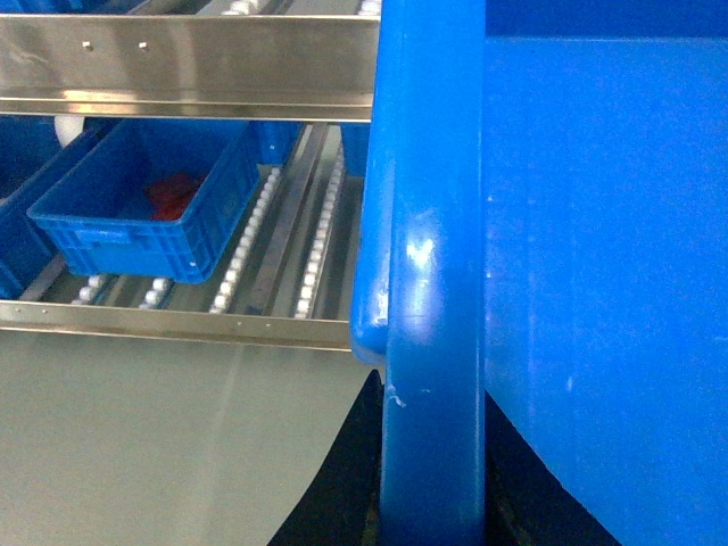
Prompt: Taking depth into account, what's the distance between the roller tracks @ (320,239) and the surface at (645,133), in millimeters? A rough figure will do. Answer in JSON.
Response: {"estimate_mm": 837}

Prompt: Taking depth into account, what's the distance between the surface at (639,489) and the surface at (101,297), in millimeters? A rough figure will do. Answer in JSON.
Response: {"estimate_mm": 1042}

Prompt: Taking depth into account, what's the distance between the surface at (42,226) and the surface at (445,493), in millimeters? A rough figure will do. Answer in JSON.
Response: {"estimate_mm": 1056}

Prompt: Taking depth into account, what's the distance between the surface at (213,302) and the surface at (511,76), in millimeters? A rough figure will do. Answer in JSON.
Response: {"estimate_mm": 795}

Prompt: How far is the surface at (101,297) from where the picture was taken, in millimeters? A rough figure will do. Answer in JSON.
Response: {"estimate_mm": 973}

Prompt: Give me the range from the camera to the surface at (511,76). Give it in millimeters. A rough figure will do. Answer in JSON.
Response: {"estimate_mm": 250}

